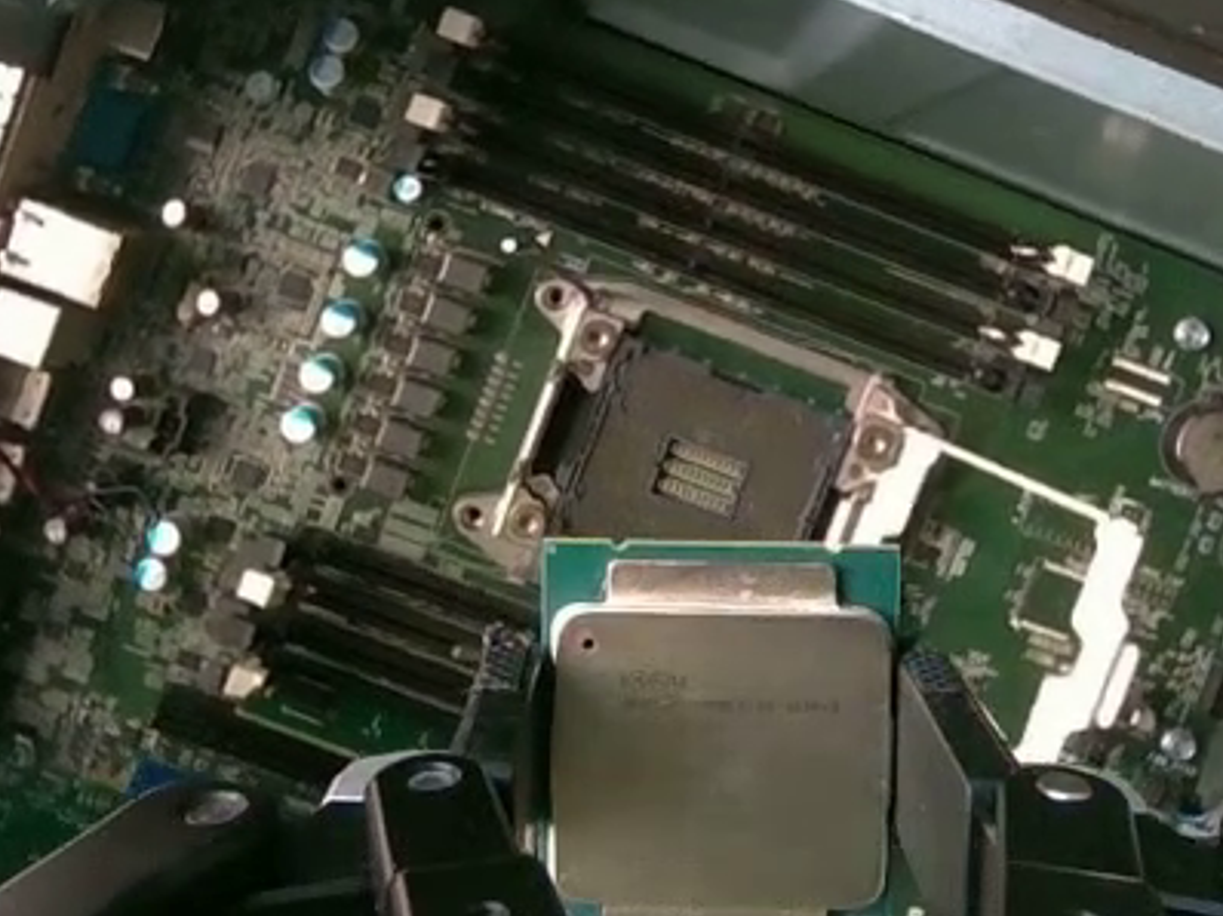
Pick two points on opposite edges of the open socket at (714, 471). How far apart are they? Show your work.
Real span: about 9.0 cm
Edge pixels: (533, 411), (903, 534)
Span in the image = sqrt((903 - 533)^2 + (534 - 411)^2) = 390 px
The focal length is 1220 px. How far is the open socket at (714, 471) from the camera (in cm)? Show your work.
Distance from the camera = focal length * real span / span in the image = 1220 * 9.0 / 390 = 28.2 cm
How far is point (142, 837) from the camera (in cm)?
9.5
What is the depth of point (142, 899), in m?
0.089
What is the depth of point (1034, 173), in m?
0.266
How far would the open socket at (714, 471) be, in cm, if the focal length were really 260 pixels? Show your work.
Distance from the camera = focal length * real span / span in the image = 260 * 9.0 / 390 = 6.0 cm
